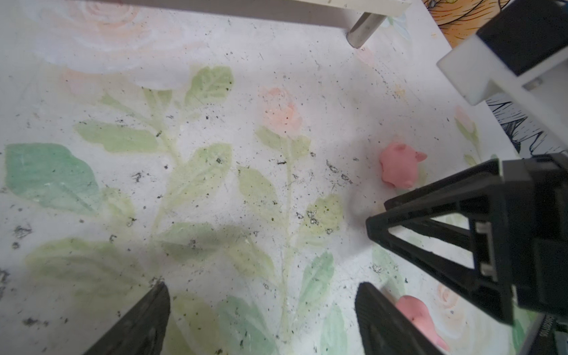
I need to know which is nearer the camera, the spot at <260, 321> or the loose pig near <401, 164>. Tell me briefly.
Looks like the spot at <260, 321>.
Which one is closer to the lens, the spot at <70, 104> or the spot at <432, 130>, in this image? Tell me briefly.
Closer: the spot at <70, 104>
i need the depth for the spot at <130, 274>
Give it in millimeters. Answer in a sentence.
The camera is 117 millimeters from the spot at <130, 274>.
How far is the spot at <92, 1> from where the picture was taken, in millimeters? Answer in a sentence.
It's roughly 151 millimeters from the lens.
camera to the spot at <359, 36> distance pls
Give it in millimeters. Answer in a sentence.
The spot at <359, 36> sits about 286 millimeters away.
Range to the spot at <34, 308>, in millimeters? Tell me briefly.
96 millimeters from the camera.
I'm wondering how far the loose pig near <401, 164> is from the spot at <260, 321>. Give it in millimeters. Tell me briefly.
Estimated: 187 millimeters.
